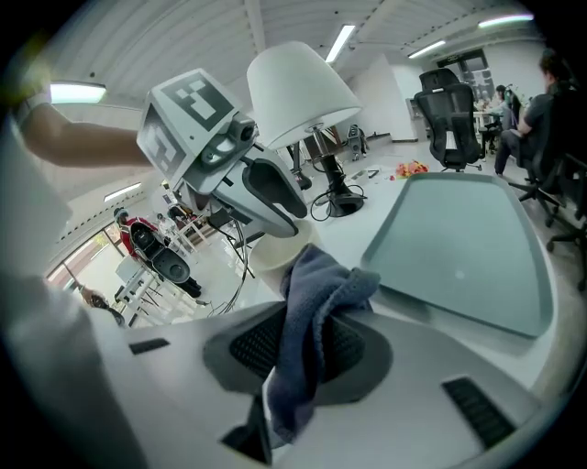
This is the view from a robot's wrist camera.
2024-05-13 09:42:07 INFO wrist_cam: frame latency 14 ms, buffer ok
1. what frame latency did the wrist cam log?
14 ms
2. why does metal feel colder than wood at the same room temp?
Metal conducts heat away from your skin faster than wood does.
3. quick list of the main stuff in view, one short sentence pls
There's a cloth, a whitish cup, a tray, a lamp, office chairs, some people and gripper hardware.
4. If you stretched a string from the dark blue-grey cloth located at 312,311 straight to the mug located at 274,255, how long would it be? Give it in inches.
approximately 3.9 inches
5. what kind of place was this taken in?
an open-plan office or lab
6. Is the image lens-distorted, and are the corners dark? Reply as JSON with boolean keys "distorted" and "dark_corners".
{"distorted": true, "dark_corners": true}
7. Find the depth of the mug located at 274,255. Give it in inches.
approximately 6.8 inches
